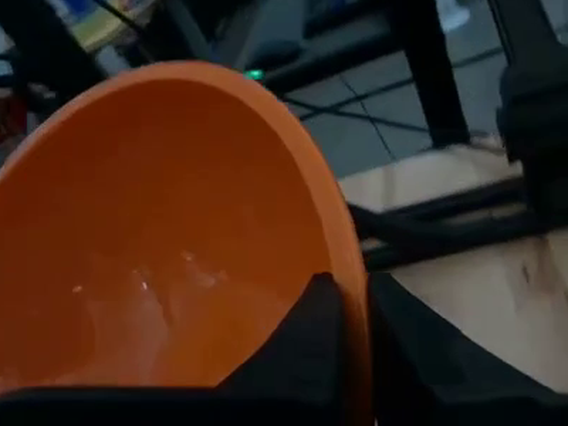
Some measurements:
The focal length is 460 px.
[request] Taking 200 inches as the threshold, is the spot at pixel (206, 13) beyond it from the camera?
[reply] No.
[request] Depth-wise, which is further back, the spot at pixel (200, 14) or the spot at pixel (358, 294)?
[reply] The spot at pixel (200, 14).
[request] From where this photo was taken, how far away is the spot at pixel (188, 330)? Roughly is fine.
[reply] 7 inches.
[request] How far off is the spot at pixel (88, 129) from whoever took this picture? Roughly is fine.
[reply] 7 inches.
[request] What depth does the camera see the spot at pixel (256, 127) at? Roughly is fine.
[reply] 6 inches.
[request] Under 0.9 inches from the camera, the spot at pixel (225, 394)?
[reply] No.
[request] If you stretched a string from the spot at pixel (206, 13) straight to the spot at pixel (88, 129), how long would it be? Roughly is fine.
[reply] 129 inches.
